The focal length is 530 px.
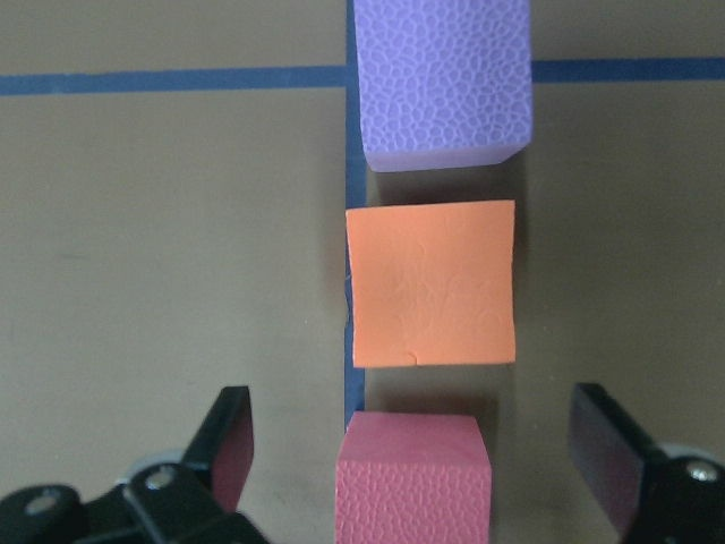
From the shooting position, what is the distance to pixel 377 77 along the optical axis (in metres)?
0.182

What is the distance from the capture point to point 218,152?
0.829 feet

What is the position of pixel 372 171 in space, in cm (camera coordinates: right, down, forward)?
(0.0, -4.6, 24.8)

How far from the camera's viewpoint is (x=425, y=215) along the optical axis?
191 millimetres

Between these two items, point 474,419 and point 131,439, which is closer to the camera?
point 474,419

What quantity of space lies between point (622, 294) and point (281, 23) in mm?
201

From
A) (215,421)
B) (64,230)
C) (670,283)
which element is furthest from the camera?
(64,230)

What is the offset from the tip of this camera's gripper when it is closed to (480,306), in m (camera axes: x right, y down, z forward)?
(0.028, -0.025, 0.035)

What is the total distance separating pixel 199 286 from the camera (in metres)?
0.260

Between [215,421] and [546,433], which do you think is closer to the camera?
[215,421]

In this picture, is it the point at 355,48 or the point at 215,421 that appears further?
the point at 355,48

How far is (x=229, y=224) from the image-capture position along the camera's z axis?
0.839ft

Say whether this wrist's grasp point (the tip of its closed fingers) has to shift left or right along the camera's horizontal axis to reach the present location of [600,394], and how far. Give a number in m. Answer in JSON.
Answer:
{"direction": "right", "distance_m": 0.047}

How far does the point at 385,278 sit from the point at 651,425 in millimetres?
154

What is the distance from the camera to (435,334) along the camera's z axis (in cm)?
19.6

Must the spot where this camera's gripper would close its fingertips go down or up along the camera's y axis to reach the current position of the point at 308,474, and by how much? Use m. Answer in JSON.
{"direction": "down", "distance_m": 0.062}

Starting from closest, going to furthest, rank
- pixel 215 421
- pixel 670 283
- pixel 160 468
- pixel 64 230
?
1. pixel 160 468
2. pixel 215 421
3. pixel 670 283
4. pixel 64 230

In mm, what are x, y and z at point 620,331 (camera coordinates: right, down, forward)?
(115, 28, 245)

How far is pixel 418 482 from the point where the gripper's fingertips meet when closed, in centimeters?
5.7

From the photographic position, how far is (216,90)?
25.0 cm

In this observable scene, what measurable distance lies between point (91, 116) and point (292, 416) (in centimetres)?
17.6

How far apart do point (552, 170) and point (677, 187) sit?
0.183ft

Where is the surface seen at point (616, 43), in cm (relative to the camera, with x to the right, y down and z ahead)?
(10.8, -10.0, 23.3)

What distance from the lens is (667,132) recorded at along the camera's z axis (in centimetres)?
23.5

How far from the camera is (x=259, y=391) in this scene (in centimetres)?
26.1

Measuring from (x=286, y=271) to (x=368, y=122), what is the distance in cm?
9.7

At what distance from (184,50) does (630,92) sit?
205 millimetres
